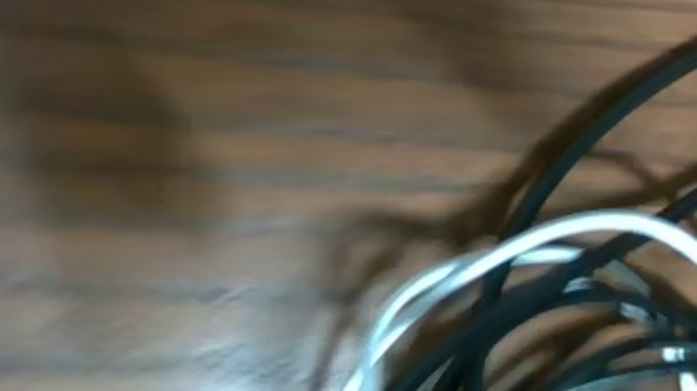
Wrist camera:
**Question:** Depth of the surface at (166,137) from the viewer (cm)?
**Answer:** From the lens, the surface at (166,137) is about 13.4 cm away.

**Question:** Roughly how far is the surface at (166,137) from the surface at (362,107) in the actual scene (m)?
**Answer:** The distance of the surface at (166,137) from the surface at (362,107) is about 0.037 m.

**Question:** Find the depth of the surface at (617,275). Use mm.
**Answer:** Looking through the camera, the surface at (617,275) is about 156 mm away.

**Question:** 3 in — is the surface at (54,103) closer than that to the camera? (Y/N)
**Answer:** N

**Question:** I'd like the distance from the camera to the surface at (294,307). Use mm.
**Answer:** The surface at (294,307) is at a depth of 144 mm.

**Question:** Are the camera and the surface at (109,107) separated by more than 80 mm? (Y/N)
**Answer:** Y

